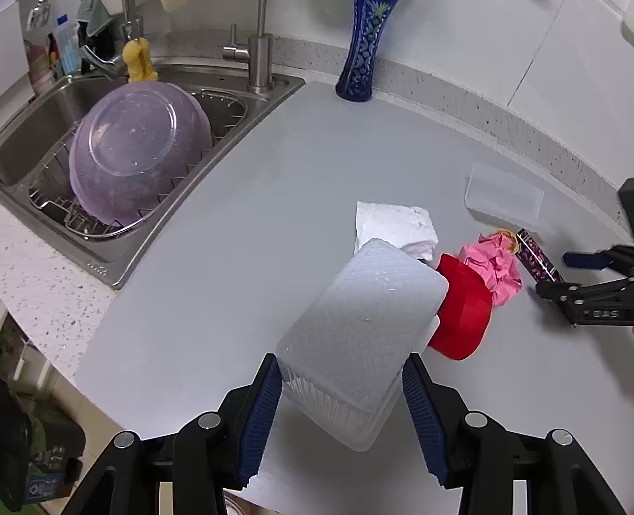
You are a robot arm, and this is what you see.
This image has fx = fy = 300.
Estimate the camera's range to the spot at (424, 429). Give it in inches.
About 3.1 inches
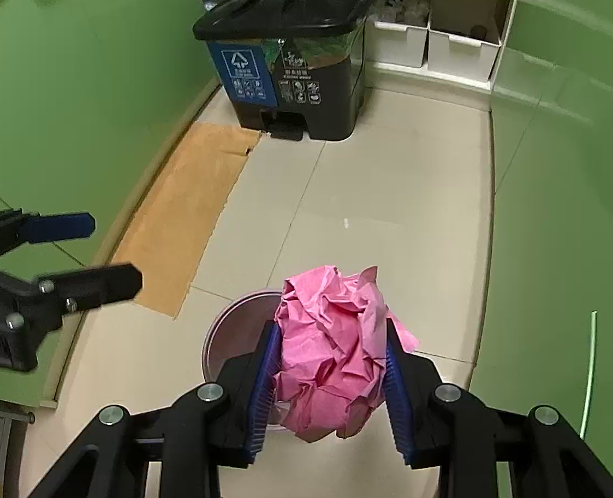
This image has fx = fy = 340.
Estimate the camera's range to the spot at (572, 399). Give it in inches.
About 8.1 inches
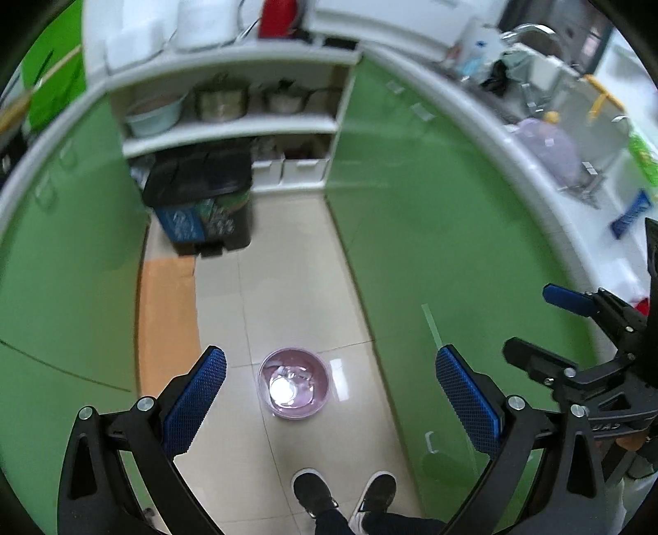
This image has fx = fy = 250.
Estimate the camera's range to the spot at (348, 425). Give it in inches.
About 31.4 inches
